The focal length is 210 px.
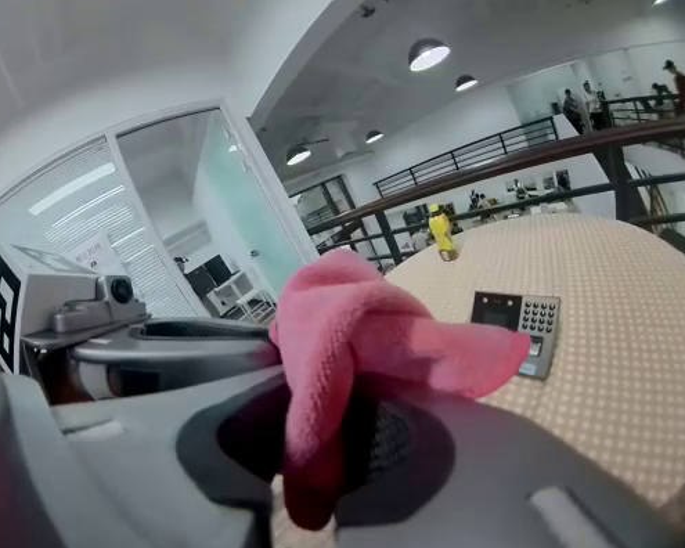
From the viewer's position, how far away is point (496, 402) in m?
0.30

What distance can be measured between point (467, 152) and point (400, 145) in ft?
7.42

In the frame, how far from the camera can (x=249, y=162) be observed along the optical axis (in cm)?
166.2

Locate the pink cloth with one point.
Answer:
[353, 327]

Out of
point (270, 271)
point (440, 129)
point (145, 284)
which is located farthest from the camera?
point (440, 129)

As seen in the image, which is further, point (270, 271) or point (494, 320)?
point (270, 271)

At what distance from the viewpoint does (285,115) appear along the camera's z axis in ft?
14.22

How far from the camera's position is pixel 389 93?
15.596ft

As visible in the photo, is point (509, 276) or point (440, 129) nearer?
point (509, 276)

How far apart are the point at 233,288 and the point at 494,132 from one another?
26.120ft

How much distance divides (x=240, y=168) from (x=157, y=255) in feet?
3.83

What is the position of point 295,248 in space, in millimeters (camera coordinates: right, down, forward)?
(-453, -247, 1967)

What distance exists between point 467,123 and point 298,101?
4.90 meters

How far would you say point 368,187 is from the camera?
8.03m

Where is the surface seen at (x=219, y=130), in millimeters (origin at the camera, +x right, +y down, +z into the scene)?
(-1238, -1473, 1651)

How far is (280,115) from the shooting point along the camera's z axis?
4.22 m

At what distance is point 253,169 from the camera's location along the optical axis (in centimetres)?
168.6

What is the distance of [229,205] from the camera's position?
2.41 metres
